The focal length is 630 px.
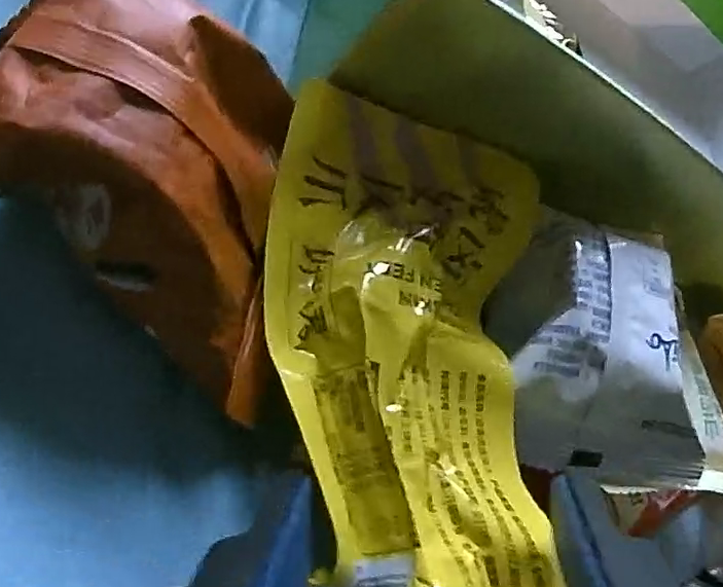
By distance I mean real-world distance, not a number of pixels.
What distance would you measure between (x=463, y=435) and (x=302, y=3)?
14.7 centimetres

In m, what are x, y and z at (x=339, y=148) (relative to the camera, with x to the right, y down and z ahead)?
(-0.006, -0.035, 0.150)

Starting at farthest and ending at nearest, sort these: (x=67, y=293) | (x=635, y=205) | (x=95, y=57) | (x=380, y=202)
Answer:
(x=635, y=205)
(x=380, y=202)
(x=67, y=293)
(x=95, y=57)

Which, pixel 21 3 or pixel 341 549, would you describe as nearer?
pixel 341 549

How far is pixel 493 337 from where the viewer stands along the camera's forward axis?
0.527ft

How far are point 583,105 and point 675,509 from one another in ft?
0.51

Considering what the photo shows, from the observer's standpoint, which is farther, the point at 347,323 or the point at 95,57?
the point at 347,323

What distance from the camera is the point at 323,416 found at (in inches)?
4.96

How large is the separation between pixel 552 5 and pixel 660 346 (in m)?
0.22

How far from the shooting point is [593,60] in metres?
0.30

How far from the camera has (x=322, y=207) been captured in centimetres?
14.5

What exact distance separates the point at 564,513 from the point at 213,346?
7.4cm

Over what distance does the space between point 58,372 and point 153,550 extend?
0.04m

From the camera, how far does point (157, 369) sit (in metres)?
0.13

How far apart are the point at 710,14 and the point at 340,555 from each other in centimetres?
37.7

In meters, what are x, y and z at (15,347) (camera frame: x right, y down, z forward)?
(-0.072, 0.010, 0.116)

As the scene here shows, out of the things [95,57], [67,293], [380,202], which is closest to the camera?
[95,57]

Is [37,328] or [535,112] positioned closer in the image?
[37,328]

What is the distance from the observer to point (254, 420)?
0.13 meters

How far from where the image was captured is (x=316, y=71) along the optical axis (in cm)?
16.1

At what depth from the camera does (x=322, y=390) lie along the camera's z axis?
0.13 meters

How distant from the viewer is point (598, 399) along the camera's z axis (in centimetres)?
15.0

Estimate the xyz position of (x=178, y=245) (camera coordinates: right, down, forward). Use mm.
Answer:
(-34, -9, 113)
